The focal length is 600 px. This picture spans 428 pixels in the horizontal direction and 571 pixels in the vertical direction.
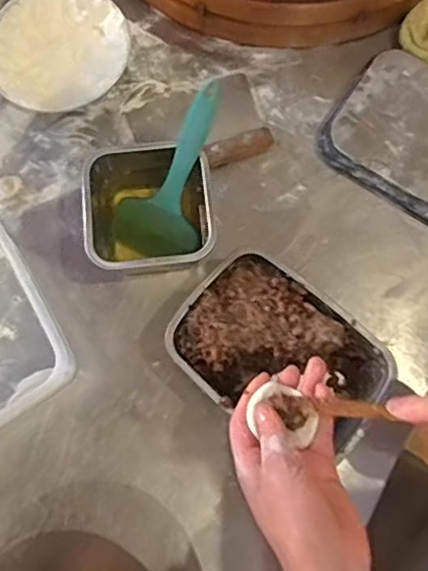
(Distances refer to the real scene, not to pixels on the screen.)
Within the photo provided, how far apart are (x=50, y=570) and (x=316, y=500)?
304 mm

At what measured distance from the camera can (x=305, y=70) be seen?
2.202 ft

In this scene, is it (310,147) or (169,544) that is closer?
(169,544)

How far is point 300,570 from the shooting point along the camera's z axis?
0.408 metres

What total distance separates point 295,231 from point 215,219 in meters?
0.086

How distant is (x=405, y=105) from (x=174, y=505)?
466 millimetres

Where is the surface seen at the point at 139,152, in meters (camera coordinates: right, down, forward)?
(-0.071, -0.128, 0.562)

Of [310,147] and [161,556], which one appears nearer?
[161,556]

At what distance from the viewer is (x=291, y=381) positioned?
20.00 inches

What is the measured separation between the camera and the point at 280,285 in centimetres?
56.2

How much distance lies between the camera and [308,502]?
42.6 cm

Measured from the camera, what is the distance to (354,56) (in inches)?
26.59

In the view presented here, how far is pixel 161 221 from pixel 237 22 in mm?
248

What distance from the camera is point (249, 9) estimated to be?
615 millimetres

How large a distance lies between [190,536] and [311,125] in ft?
1.418

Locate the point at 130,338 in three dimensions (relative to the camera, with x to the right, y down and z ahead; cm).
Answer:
(-8.5, 5.1, 62.3)

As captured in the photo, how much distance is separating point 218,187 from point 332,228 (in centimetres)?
13.0

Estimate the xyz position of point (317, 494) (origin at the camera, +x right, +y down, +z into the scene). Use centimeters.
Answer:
(6.9, 13.8, 43.6)

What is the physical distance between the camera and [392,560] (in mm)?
753

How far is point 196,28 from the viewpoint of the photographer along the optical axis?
672 millimetres
